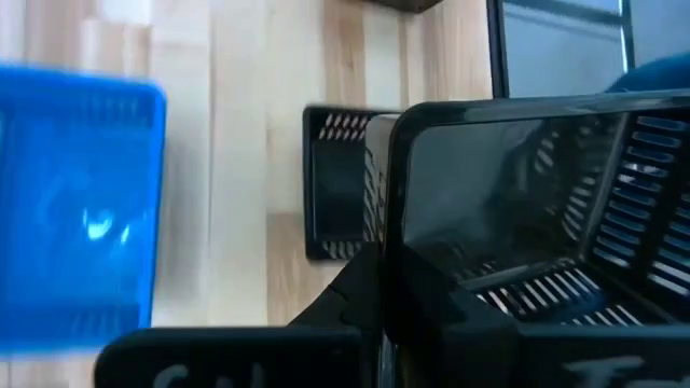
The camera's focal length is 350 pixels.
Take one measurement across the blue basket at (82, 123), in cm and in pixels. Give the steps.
Actual size ≈ 15.1 cm
Edge pixels: (82, 77), (82, 346)
Apparent size = 346 - 77 = 269 px
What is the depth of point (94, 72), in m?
0.256
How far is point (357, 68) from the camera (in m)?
0.320
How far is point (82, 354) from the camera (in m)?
0.239
